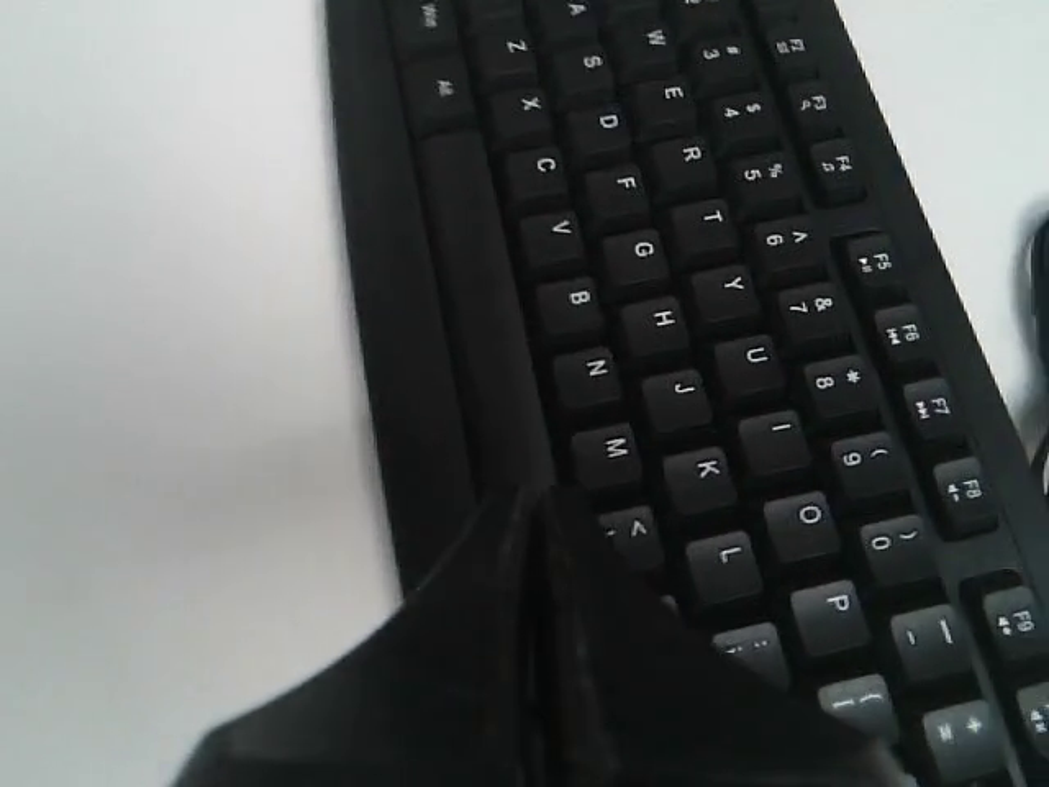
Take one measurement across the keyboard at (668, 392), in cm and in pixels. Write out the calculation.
Actual span: about 14.9 cm
Endpoints: (369, 392), (997, 392)
Span in the image = 997 - 369 = 628 px
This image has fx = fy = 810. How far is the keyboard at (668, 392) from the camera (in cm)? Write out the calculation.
Distance from the camera = focal length * actual span / span in the image = 810 * 14.9 / 628 = 19.2 cm
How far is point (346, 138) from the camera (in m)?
0.218
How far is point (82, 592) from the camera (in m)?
0.185
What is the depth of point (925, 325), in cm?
19.6
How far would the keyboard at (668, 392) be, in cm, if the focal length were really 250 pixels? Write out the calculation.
Distance from the camera = focal length * actual span / span in the image = 250 * 14.9 / 628 = 5.9 cm
